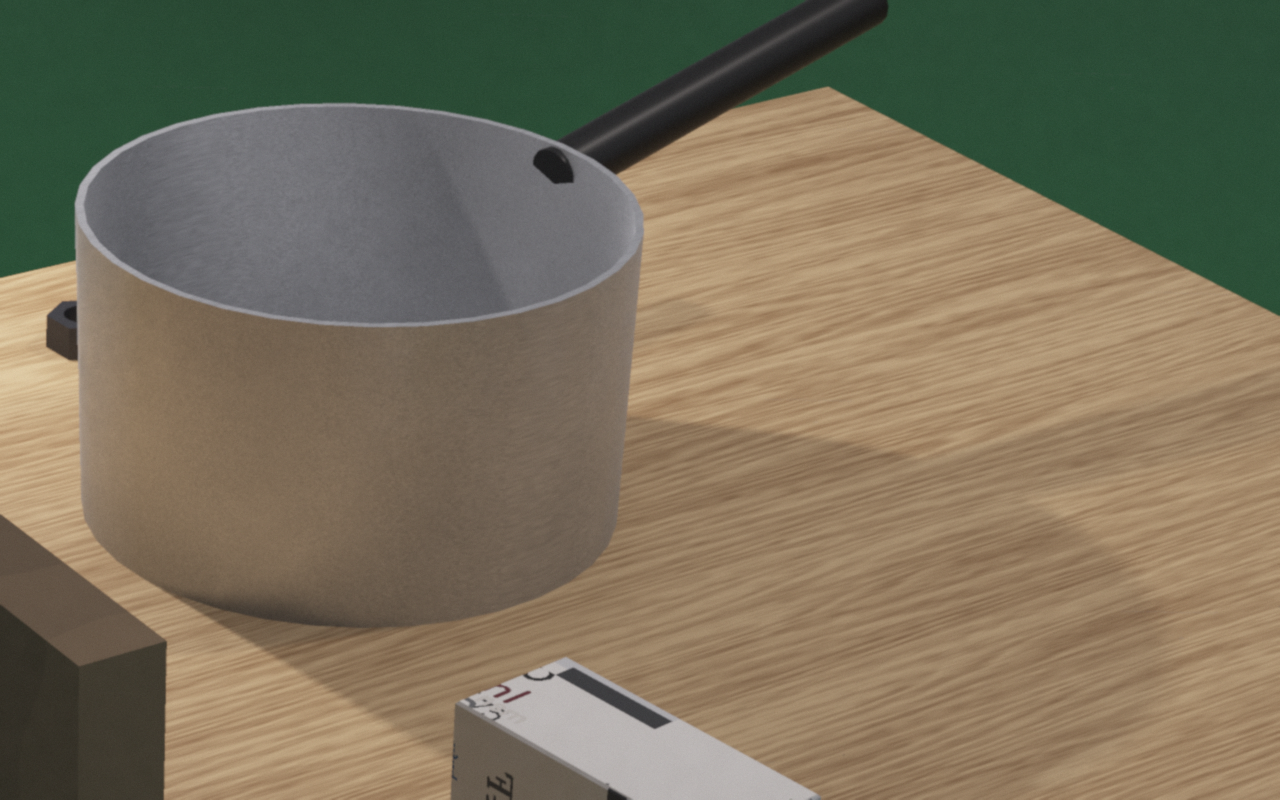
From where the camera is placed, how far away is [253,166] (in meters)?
1.70

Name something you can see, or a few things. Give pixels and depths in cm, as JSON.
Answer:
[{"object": "pot", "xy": [378, 415], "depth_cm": 154.0}]

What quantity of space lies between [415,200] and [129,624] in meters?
0.82

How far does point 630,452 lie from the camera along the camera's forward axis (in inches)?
67.49

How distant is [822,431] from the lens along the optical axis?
1.74 m

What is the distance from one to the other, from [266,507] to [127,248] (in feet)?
0.51

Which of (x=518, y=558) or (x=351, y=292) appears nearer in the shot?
(x=518, y=558)

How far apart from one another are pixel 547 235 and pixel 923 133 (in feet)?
7.55

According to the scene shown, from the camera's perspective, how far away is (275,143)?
1.70m

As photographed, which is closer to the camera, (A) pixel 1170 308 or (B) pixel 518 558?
(B) pixel 518 558

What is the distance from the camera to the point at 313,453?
60.88 inches

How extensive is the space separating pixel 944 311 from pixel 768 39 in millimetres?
166

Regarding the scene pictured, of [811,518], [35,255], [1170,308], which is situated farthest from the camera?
[35,255]

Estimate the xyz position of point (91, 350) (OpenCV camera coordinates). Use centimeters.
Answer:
(-19.0, -1.7, 159.3)

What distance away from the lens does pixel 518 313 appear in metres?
1.54

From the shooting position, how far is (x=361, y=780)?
1.48 m

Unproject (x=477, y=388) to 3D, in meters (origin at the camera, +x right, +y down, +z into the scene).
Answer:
(-0.055, -0.004, 1.547)

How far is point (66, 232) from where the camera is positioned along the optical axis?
3.67 metres
